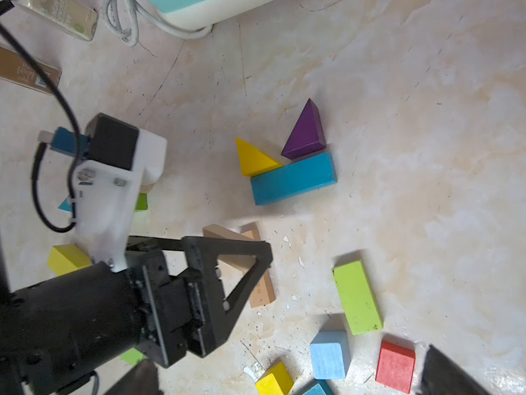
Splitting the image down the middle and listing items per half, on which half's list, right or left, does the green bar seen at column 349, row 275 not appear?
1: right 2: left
2: left
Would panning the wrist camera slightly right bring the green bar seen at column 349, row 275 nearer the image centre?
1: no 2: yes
2: yes
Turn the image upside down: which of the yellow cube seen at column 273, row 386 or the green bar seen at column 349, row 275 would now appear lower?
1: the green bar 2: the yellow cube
1: the green bar
